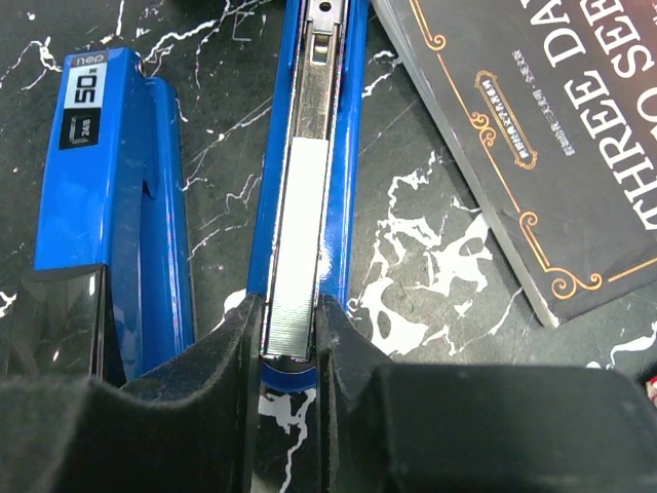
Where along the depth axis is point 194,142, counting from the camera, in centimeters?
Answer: 17.8 cm.
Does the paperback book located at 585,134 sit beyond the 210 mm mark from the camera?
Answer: No.
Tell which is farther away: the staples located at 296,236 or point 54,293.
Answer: The staples located at 296,236.
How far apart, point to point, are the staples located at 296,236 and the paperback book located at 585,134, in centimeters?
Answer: 11.0 cm.
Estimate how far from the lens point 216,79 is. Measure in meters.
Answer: 0.182 m.
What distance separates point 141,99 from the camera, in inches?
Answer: 6.2 in.
